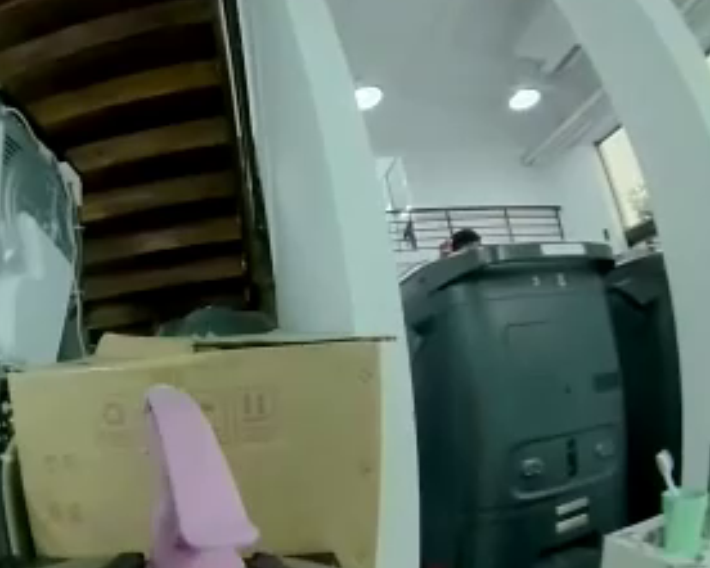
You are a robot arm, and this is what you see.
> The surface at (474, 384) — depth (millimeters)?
Roughly 898mm.
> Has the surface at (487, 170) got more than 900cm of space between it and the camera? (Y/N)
N.
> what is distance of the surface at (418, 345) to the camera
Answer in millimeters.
Roughly 1029mm.
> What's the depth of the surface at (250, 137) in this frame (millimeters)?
Roughly 2207mm.
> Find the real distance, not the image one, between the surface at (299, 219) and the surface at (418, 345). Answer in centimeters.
Roughly 51.5cm.
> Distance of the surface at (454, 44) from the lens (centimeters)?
Roughly 371.5cm.
